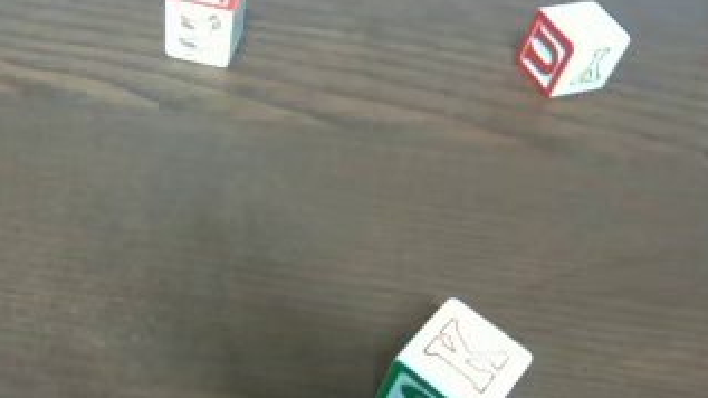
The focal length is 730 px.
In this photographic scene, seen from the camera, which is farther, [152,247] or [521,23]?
[521,23]

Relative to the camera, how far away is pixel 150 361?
0.732 feet

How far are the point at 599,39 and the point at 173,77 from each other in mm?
186

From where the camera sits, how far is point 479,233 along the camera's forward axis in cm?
28.9

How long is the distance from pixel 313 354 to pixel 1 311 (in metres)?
0.104

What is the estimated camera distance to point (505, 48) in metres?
0.374

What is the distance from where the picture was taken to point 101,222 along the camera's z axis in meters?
0.255

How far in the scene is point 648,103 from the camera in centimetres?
36.6

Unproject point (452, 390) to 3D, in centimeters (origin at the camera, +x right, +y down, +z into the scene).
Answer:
(2.6, 5.3, 20.6)

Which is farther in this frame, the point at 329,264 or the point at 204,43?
the point at 204,43

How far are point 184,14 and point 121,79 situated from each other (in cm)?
3.9

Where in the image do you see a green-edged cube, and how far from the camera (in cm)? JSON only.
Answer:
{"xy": [454, 378], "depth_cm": 20.8}

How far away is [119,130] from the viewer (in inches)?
11.27

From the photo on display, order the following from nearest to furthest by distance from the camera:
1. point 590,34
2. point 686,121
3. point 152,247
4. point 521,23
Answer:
point 152,247 → point 590,34 → point 686,121 → point 521,23

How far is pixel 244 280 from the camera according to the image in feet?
0.824

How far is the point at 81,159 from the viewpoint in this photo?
27.2 centimetres

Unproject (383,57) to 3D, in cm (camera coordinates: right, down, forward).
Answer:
(1.2, -6.6, 35.2)

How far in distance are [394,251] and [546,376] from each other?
6.7 cm
